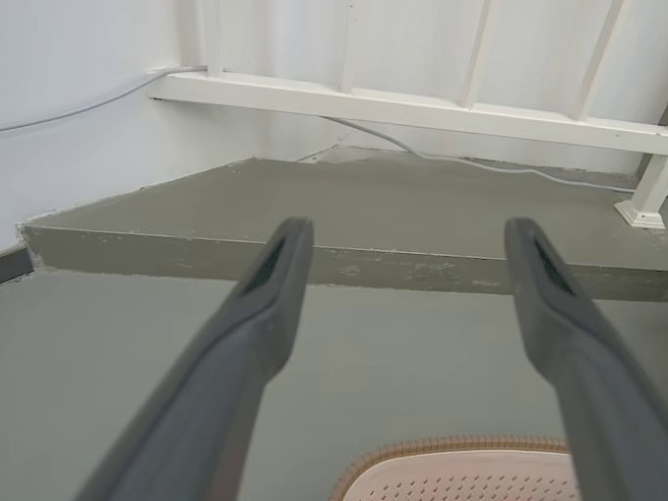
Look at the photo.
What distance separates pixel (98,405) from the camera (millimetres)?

577

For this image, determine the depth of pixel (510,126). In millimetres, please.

712

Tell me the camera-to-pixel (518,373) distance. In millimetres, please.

642

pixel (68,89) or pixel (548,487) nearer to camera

pixel (548,487)

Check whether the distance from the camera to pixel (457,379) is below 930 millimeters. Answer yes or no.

Yes

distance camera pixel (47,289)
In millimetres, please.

701

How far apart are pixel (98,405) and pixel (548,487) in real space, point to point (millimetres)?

482

